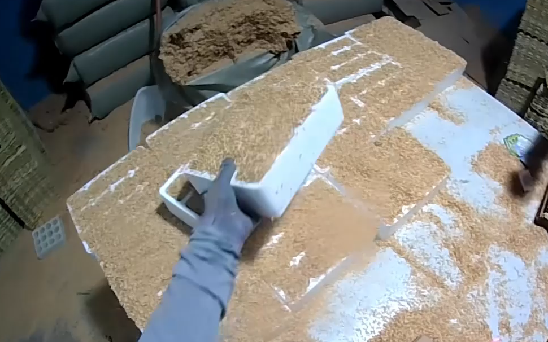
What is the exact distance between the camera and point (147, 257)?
0.64m

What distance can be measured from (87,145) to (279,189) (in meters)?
2.01

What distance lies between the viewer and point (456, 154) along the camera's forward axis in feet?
2.81

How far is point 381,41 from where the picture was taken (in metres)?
1.07

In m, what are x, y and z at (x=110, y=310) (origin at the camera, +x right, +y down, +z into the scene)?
(-0.759, 0.569, 1.329)

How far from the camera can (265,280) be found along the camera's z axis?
600 millimetres

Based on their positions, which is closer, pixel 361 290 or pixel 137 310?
pixel 137 310

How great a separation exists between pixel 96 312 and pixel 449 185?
150.4 centimetres

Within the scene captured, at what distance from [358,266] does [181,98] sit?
1497 millimetres

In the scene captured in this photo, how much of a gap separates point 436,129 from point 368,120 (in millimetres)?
240

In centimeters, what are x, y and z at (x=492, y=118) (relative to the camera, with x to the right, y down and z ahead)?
(68.1, -18.8, 94.3)

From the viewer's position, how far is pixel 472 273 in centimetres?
64.5

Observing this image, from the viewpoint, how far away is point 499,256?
660 mm

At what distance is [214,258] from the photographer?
39.4cm

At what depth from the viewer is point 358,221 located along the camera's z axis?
2.175ft

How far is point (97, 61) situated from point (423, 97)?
1.88 metres

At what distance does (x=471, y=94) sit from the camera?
99.9 centimetres

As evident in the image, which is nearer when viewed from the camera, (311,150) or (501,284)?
(311,150)

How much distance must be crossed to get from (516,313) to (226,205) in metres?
0.65

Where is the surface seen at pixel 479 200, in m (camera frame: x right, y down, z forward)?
(0.509, 0.065, 0.758)
